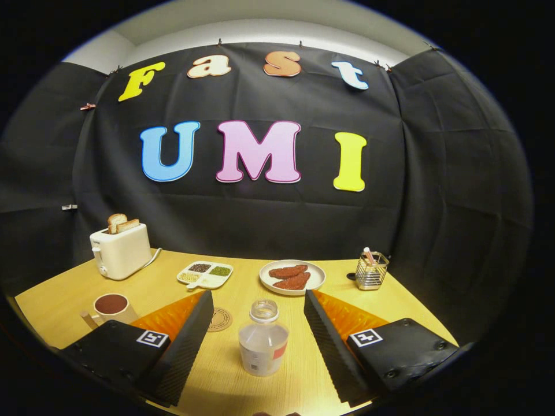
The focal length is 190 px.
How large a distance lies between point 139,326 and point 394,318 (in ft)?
1.57

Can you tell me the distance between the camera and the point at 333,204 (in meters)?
0.79

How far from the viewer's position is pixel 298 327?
31.6cm

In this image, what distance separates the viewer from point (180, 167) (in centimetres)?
72.4

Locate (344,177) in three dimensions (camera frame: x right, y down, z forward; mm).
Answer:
(296, -156, 785)

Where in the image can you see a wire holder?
(371, 270)

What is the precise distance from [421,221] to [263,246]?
0.78 metres

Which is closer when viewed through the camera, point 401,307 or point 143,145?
point 401,307

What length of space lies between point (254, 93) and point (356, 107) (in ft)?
1.67

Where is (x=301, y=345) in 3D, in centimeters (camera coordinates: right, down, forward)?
(5.2, 29.1, 26.1)

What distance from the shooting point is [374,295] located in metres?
0.42

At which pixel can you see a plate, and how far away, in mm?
[272,283], 499 mm

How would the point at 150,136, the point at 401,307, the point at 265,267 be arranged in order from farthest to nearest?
the point at 150,136 > the point at 265,267 > the point at 401,307

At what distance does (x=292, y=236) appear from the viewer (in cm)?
78.9

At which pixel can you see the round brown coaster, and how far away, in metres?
(221, 319), 0.328 metres

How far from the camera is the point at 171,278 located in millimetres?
479

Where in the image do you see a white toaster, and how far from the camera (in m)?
(121, 249), 0.408 m

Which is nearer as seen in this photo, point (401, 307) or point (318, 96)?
point (401, 307)

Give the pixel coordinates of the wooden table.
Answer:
(246,390)

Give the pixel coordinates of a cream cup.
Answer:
(111, 308)

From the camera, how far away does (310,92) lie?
74.0 centimetres

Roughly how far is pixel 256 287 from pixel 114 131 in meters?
1.14

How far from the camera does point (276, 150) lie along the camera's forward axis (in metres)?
0.75
